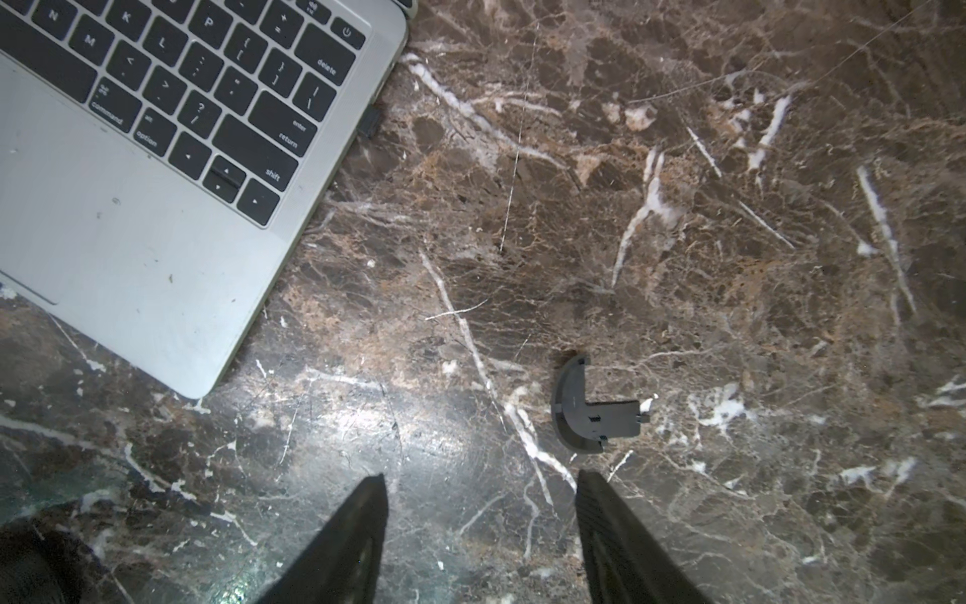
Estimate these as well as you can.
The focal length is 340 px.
[INFO] L/R of the dark grey half-round plastic cover at <590, 412> w.r.t. gripper: Right
[INFO] sideways and up-down TCP shift to the wireless mouse receiver at <371, 121>: Left 2 inches; up 3 inches
